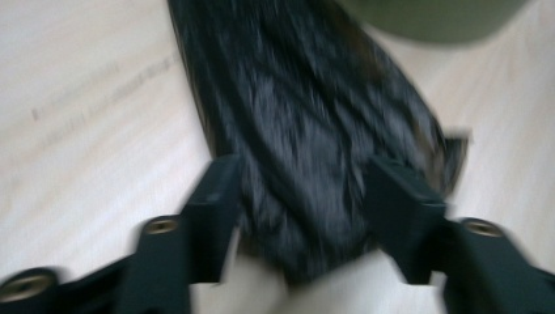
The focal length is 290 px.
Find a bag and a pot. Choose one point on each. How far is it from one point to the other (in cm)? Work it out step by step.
Bag: at (301, 111), depth ≈ 17.5 cm
Pot: at (432, 16), depth ≈ 19.2 cm
Difference in the image plane ≈ 11.3 cm
Depth difference = 19.2 − 17.5 = 1.7 cm
Straight-line distance = √(difference in the image plane² + depth difference²) = √(11.3² + 1.7²) = 11.4 cm
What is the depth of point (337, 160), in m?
0.161
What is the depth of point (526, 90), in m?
0.203
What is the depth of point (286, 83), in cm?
18.5
